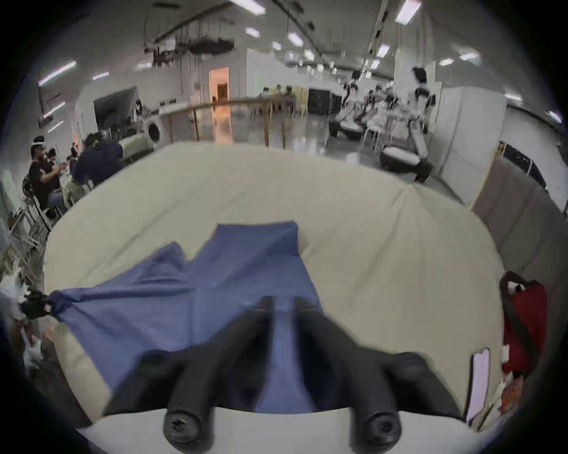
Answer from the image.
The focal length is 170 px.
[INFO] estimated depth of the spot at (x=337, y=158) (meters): 2.095
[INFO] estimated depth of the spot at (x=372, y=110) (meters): 3.168
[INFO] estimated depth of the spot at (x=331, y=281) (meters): 0.260
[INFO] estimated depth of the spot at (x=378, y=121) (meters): 3.200
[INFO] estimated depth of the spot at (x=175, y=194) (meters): 0.446
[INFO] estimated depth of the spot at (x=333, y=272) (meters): 0.275
